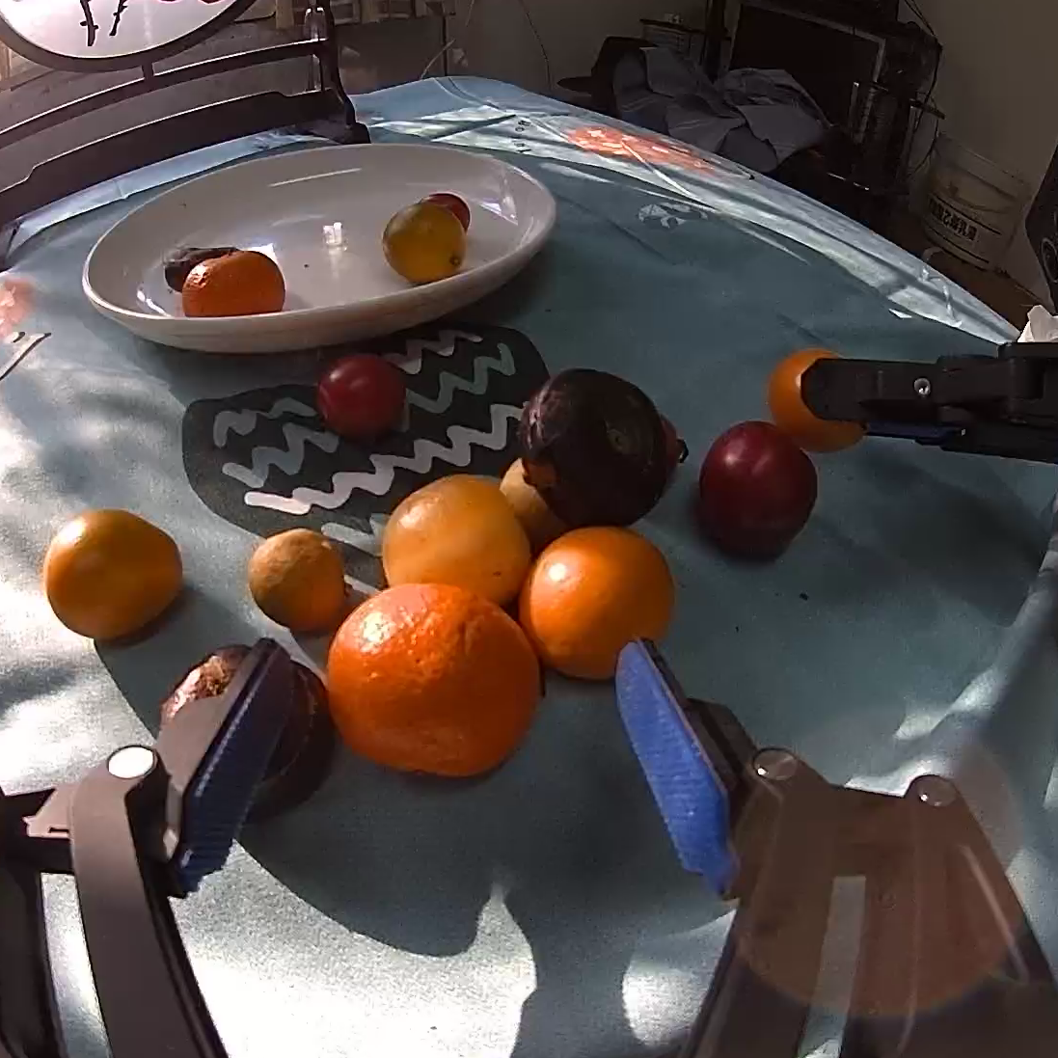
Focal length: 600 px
A box must be placed so both the red plum and the brown fruit at (298, 578) are to its right in the image. Which one should it sit just beside, the red plum or the brown fruit at (298, 578)? Format: JSON
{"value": "the brown fruit"}

From the camera's view, does putting your hand on the left side of the red fruit at (359, 394) and pushing move the red fruit at (359, 394) toward the dark wrinkled fruit at (595, 445)? Format: JSON
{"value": "yes"}

Which way would a fan aimed from the red plum at the red fruit at (359, 394) push the air, left or right as seen by the camera? Format: JSON
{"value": "left"}

The arm must reach the dark wrinkled fruit at (595, 445), starting from the large orange at (432, 677); which direction across the image is that, left or right? Format: JSON
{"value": "right"}

